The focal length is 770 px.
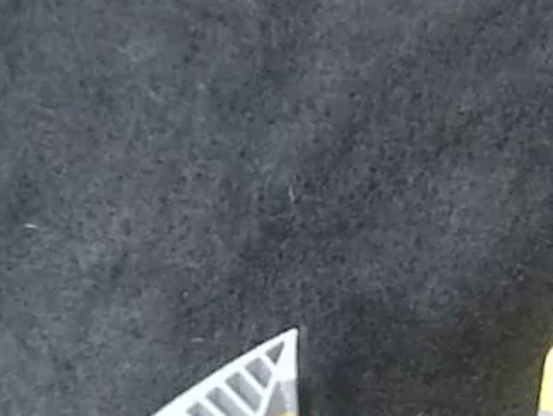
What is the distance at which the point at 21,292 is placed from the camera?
0.453 feet

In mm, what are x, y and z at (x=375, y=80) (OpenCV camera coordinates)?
(16, -21, 128)

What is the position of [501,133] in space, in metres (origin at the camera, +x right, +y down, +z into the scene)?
(0.037, -0.012, 0.126)

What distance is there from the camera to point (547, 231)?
0.415 feet

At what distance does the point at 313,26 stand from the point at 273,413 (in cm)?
6.2

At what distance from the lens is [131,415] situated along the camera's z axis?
0.450ft

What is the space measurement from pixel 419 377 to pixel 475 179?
0.116ft

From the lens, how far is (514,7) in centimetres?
12.4

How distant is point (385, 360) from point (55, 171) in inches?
2.55

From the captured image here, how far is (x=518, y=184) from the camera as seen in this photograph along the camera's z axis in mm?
126

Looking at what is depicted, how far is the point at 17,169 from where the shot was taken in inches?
5.37

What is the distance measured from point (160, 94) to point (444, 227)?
2.07 inches

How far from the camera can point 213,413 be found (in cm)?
10.6

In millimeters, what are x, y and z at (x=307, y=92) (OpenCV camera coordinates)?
(5, -19, 129)

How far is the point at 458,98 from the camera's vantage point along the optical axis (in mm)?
126

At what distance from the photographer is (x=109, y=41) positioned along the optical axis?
13.3cm

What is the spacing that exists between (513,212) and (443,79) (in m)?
0.025

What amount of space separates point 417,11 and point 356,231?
37mm
